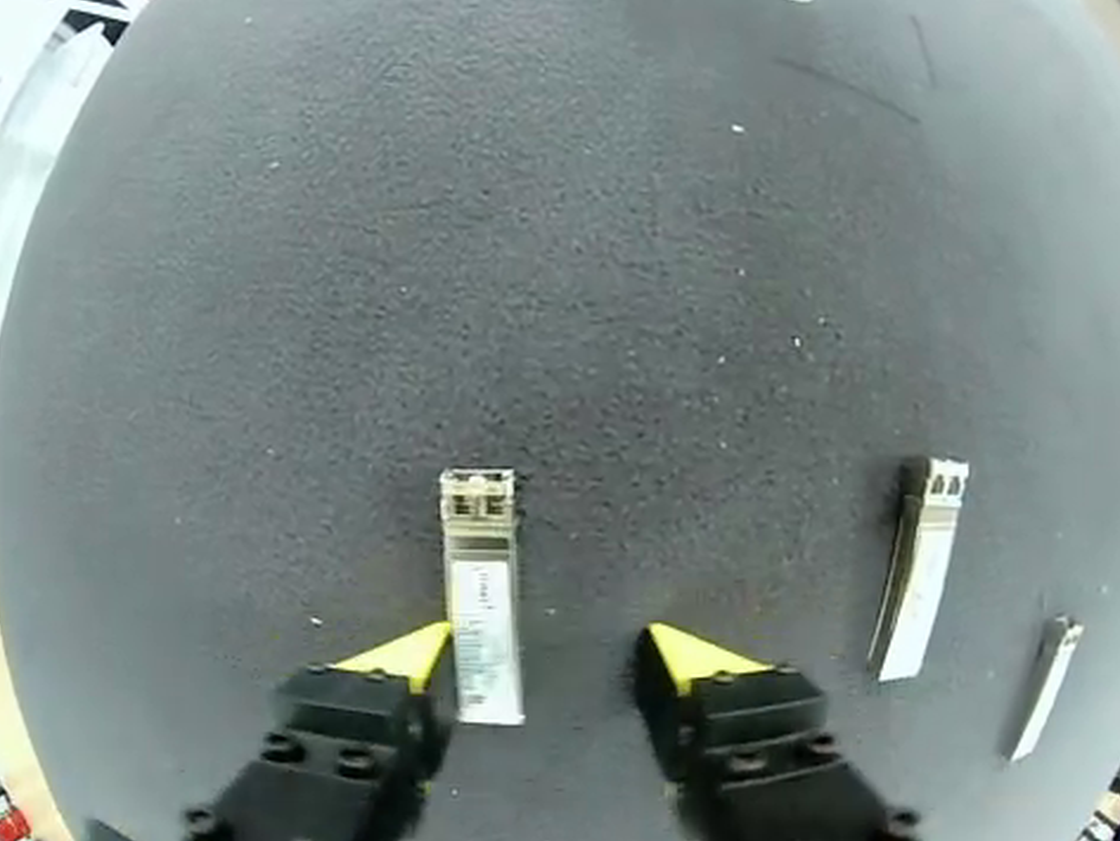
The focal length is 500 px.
width across the slim silver metal optical module at (x=474, y=496):
15 millimetres
